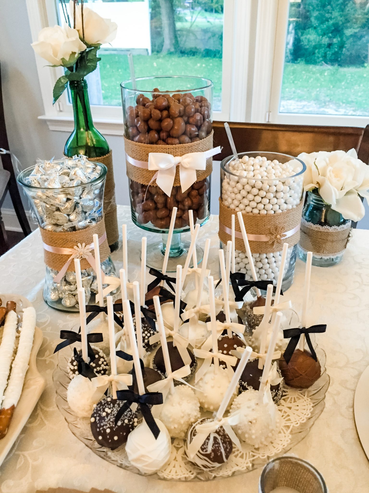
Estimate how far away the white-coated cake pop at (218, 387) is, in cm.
49.3
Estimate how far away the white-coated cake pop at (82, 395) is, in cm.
49.0
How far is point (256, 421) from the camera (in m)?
0.456
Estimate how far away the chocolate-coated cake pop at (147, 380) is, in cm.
50.8
